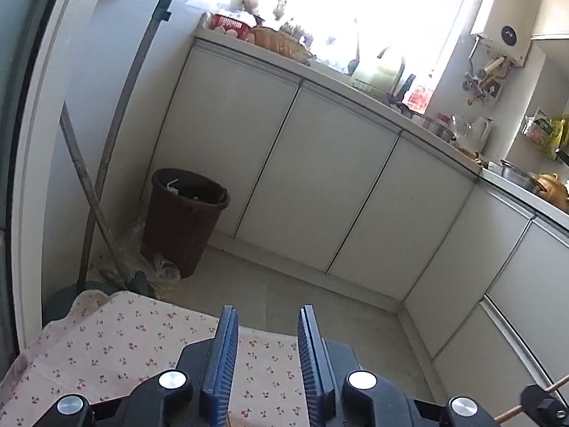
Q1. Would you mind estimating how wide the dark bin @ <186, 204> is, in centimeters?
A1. The dark bin @ <186, 204>: about 21.0 cm.

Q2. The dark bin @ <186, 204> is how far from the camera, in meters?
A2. It's 0.939 m away.

